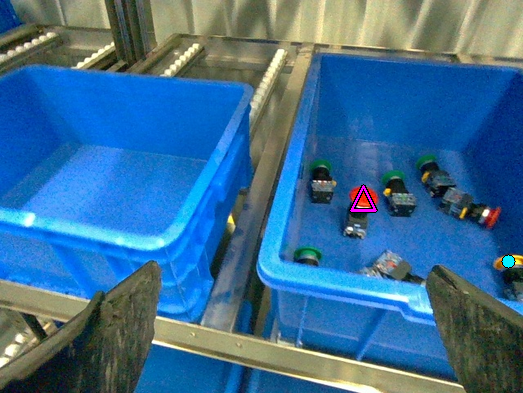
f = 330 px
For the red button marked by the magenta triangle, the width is 4 centimetres.
